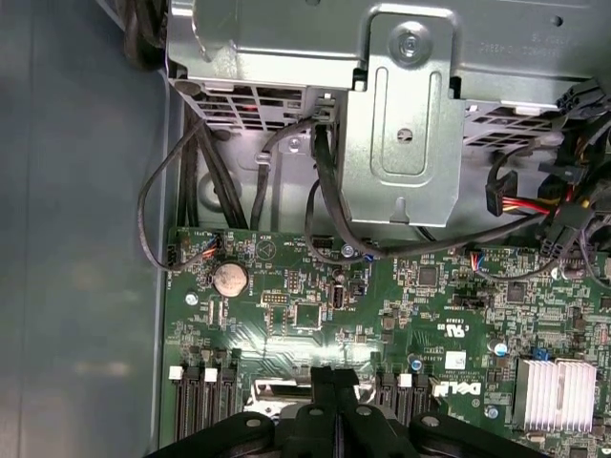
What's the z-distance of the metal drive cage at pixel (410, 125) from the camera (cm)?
Looking through the camera, the metal drive cage at pixel (410, 125) is about 15.1 cm away.
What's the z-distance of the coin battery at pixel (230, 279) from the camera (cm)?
Looking through the camera, the coin battery at pixel (230, 279) is about 22.7 cm away.
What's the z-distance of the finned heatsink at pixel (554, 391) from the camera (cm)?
Looking through the camera, the finned heatsink at pixel (554, 391) is about 23.4 cm away.
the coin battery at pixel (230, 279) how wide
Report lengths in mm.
The coin battery at pixel (230, 279) is approximately 21 mm in width.
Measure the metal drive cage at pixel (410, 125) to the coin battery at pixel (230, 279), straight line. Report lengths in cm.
The metal drive cage at pixel (410, 125) and the coin battery at pixel (230, 279) are 13.6 cm apart.
